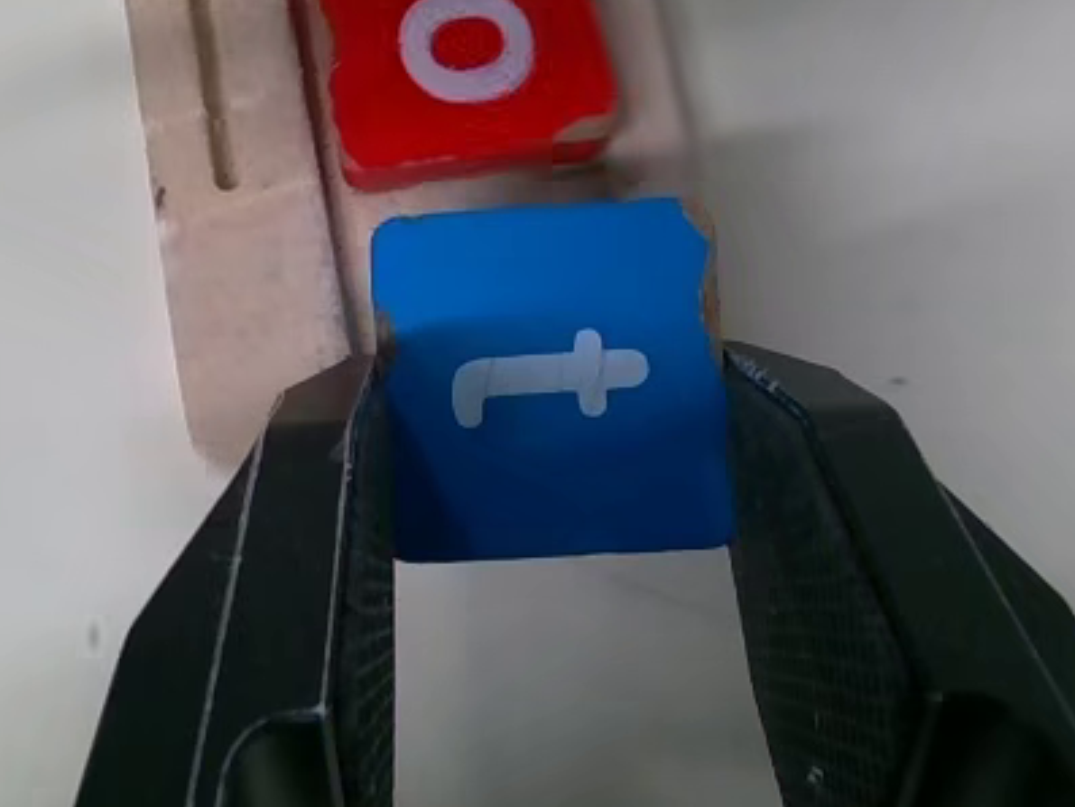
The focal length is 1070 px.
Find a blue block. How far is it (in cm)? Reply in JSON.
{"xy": [553, 372], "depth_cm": 9.4}
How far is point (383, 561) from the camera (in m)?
0.082
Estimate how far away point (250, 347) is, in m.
0.140
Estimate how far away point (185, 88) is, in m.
0.147
